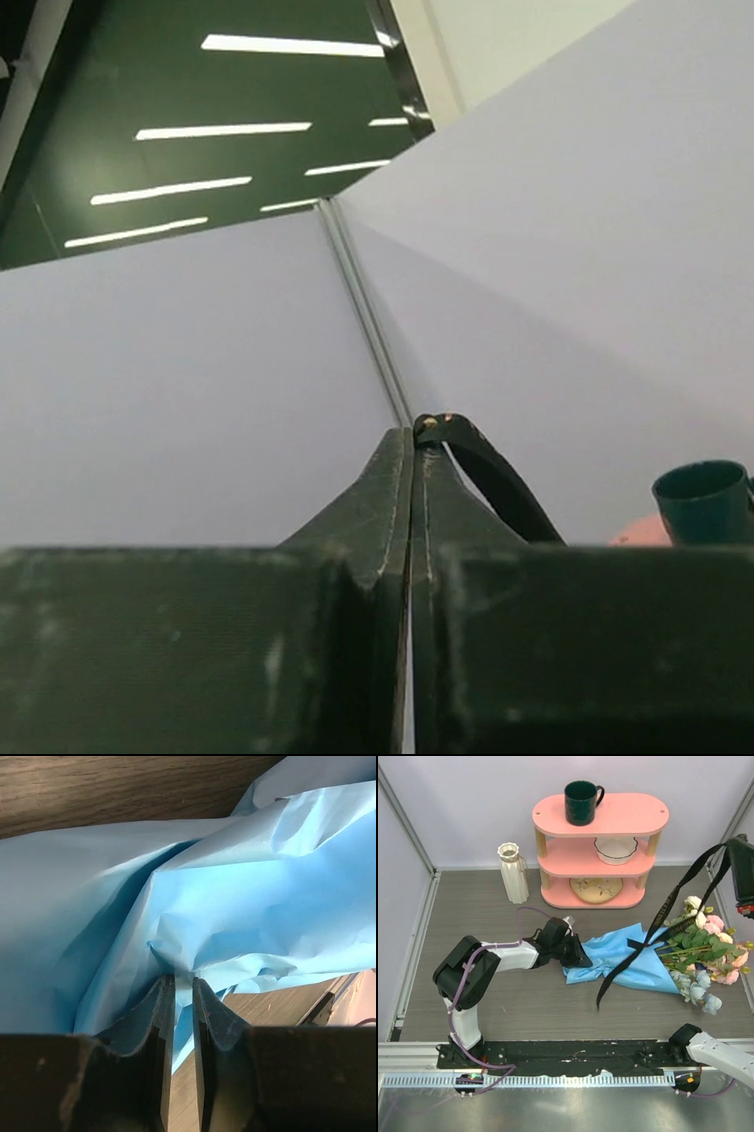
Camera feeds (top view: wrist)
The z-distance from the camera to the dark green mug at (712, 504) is 53.1 cm.
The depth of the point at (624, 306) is 78.1 cm.
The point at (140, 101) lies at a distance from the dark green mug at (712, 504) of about 342.2 cm.
